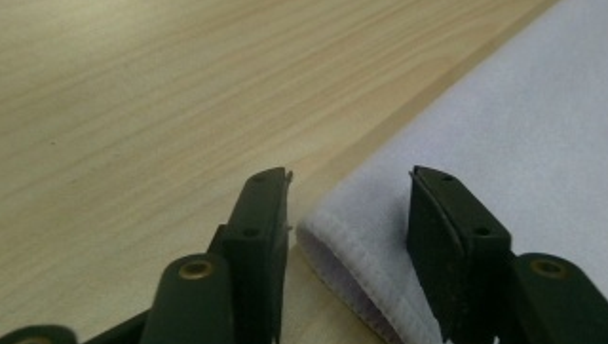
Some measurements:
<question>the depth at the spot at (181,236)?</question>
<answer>11.5 cm</answer>
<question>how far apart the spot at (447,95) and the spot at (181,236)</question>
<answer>11.0 cm</answer>
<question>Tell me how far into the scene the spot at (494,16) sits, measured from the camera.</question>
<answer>20.2 cm</answer>
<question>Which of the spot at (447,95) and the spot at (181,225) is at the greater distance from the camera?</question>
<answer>the spot at (447,95)</answer>
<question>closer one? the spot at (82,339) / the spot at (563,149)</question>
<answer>the spot at (82,339)</answer>
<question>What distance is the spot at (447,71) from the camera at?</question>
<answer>17.4 cm</answer>
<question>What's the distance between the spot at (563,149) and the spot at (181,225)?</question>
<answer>14.5 cm</answer>
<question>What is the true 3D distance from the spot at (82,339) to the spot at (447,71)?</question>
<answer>16.0 cm</answer>
